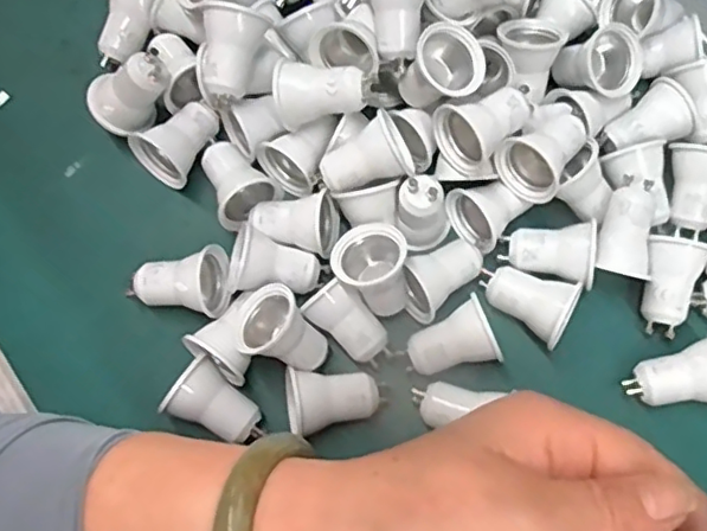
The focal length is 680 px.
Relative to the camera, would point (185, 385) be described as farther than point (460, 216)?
No

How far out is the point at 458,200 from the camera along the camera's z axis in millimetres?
337

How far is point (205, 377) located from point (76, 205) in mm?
126

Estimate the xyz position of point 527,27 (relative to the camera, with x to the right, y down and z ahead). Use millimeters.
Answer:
(89, -121, 343)

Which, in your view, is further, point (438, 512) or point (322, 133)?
point (322, 133)

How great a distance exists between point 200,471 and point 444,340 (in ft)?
0.40

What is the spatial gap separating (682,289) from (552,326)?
6.6cm

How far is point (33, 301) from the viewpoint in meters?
0.35

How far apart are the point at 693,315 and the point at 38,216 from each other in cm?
33.6

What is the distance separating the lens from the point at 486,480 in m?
0.20

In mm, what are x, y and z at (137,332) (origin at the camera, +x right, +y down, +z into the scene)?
(-105, 33, 340)

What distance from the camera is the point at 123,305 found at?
13.33 inches

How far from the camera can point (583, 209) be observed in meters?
0.33

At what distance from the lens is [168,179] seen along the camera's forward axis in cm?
34.7

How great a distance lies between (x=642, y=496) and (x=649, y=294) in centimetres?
13.9

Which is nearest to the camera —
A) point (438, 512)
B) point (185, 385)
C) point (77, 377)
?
point (438, 512)

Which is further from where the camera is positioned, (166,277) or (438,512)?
(166,277)

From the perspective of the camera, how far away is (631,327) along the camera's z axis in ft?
1.07

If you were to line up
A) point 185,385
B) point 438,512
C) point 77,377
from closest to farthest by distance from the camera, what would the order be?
point 438,512 < point 185,385 < point 77,377

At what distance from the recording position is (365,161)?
0.32 meters

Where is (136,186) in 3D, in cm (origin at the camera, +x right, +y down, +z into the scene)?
(-11.3, -4.1, 36.2)

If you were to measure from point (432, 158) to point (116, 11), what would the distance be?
183 millimetres

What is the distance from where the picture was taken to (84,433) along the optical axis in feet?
0.89
